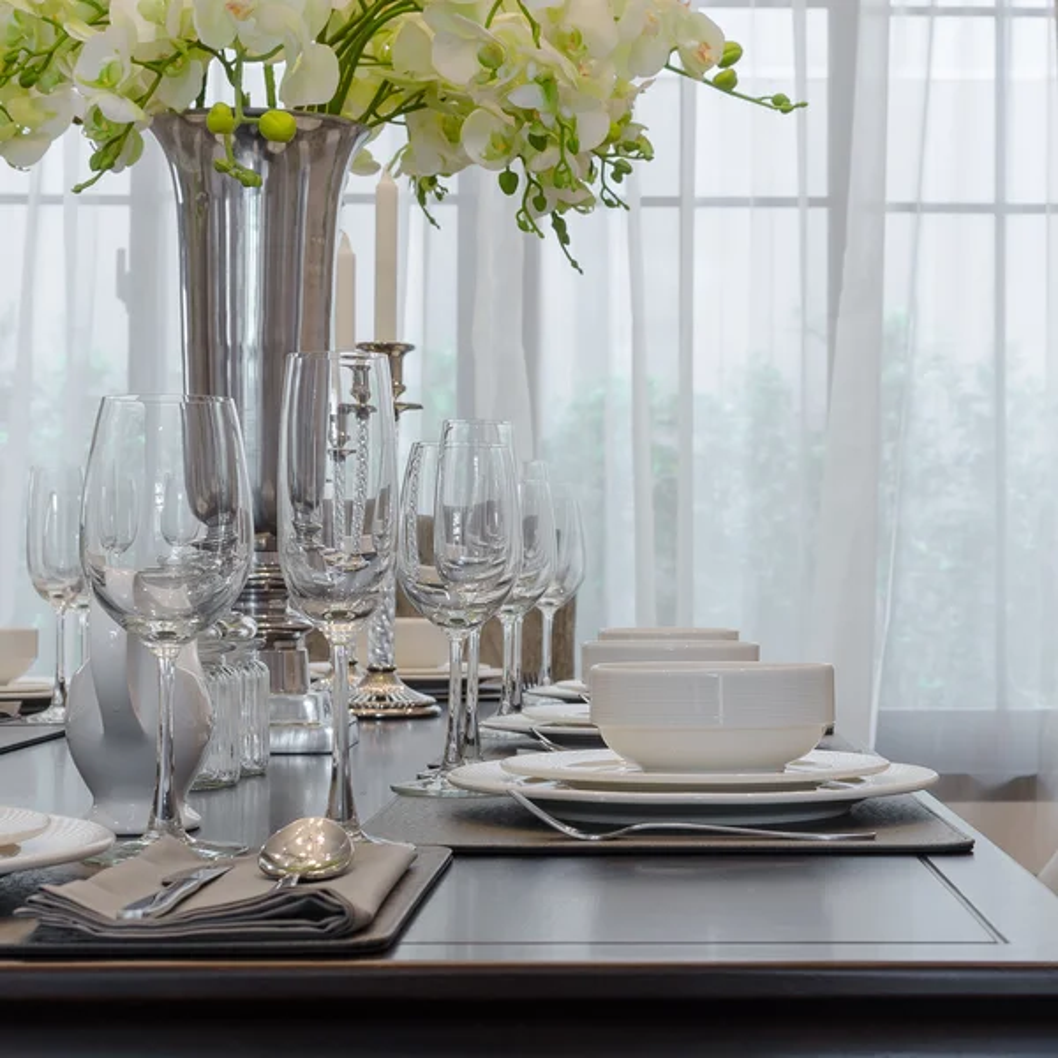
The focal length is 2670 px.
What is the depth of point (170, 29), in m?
1.65
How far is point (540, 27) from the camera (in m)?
1.65
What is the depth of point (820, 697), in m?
1.49
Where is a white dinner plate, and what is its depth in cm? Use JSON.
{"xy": [695, 799], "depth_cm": 141.5}
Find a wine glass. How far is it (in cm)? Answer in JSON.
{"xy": [339, 517], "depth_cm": 138.0}
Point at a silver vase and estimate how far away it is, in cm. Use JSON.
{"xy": [258, 323], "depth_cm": 182.5}
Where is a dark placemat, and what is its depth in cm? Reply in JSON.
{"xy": [535, 836], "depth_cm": 139.5}
